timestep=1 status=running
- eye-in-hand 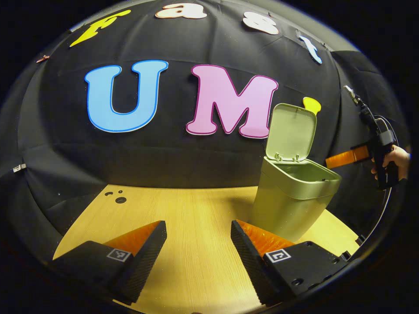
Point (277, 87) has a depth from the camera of 48.8 cm.
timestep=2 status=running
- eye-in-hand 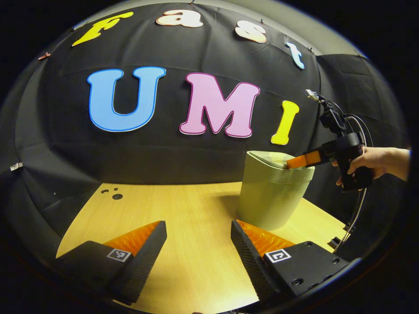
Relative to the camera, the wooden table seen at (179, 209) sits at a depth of 52.8 cm.
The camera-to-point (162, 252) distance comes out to 29.5 cm.
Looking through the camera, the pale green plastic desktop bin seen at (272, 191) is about 35.7 cm away.
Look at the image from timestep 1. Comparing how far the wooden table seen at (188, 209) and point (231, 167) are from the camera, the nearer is the wooden table seen at (188, 209).
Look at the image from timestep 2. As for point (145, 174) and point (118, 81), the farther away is point (145, 174).
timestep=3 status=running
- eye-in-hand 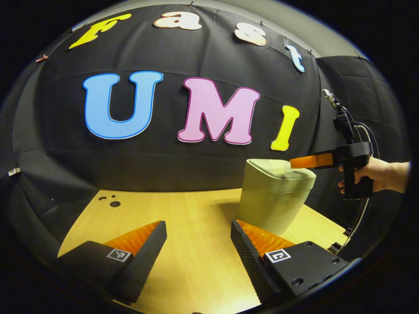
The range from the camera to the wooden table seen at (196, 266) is 27.4 cm.
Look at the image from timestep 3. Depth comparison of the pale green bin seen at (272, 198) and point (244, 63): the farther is point (244, 63).
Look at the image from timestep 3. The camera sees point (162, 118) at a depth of 48.8 cm.
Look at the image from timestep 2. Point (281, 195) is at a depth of 36.0 cm.
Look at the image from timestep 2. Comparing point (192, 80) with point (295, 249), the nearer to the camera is point (295, 249).
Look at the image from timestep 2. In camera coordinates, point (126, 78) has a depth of 38.3 cm.
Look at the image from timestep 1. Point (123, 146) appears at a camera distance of 46.8 cm.
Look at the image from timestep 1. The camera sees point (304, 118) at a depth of 38.3 cm.
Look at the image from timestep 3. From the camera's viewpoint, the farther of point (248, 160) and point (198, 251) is point (248, 160).
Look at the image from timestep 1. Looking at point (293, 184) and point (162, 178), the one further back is point (162, 178).
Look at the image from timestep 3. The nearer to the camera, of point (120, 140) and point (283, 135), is point (120, 140).
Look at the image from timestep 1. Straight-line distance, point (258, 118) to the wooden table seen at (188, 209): 50.6 cm.
